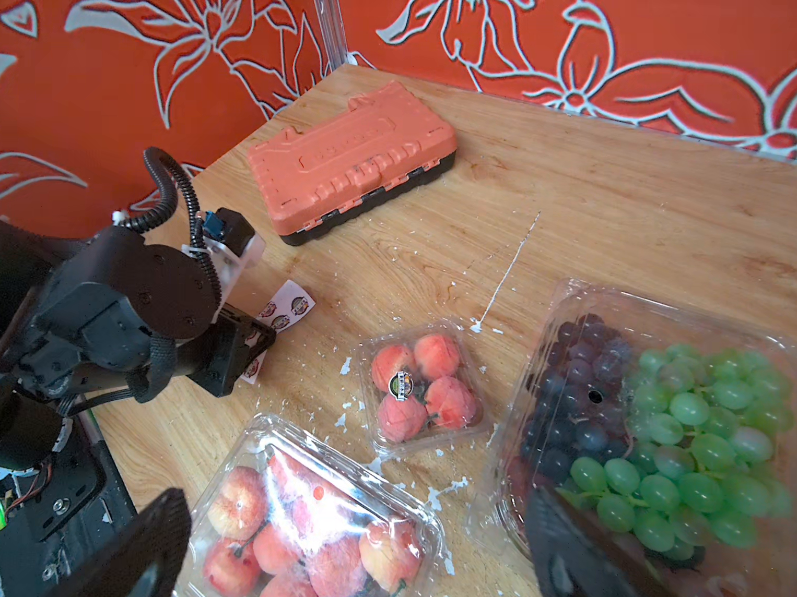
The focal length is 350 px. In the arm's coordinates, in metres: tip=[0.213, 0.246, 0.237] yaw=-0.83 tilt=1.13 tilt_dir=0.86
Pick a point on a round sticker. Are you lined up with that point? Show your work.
Round sticker: at (401, 384)
Where the gripper would land if lowered straight down: (420, 556)
Error right in the image ≈ -0.006 m
Error up in the image ≈ 0.117 m
Image right, in the arm's axes = (cos(yaw), sin(yaw)) = (cos(-0.83), sin(-0.83)) = (0.675, -0.738)
Image up, in the arm's axes = (-sin(yaw), cos(yaw)) = (0.738, 0.675)
Move = error right · image right + error up · image up = -0.006 · (0.675, -0.738) + 0.117 · (0.738, 0.675) = (0.082, 0.083) m
Goal = tip + move = (0.213, 0.246) + (0.082, 0.083) = (0.295, 0.329) m
Length of the move = √(0.082² + 0.083²) = 0.117 m
Lined up (within 0.02 m)? 0.117 ≥ 0.02, so no
